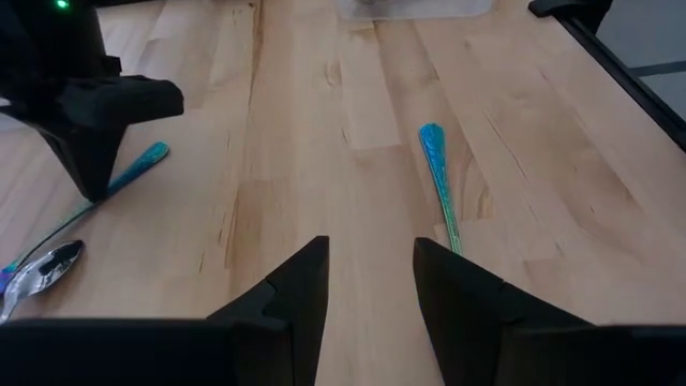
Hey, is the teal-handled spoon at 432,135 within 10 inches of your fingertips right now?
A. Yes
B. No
A
